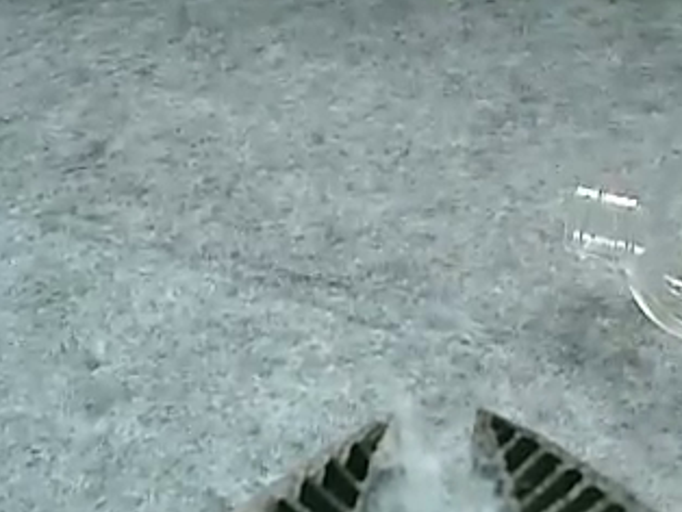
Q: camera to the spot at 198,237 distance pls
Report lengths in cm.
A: 26 centimeters
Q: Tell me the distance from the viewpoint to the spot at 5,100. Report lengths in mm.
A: 312 millimeters
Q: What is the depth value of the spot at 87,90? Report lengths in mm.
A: 311 millimeters
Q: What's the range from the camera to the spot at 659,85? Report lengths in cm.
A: 28 centimeters
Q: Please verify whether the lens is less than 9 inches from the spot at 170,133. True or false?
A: false
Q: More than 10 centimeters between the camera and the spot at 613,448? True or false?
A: true
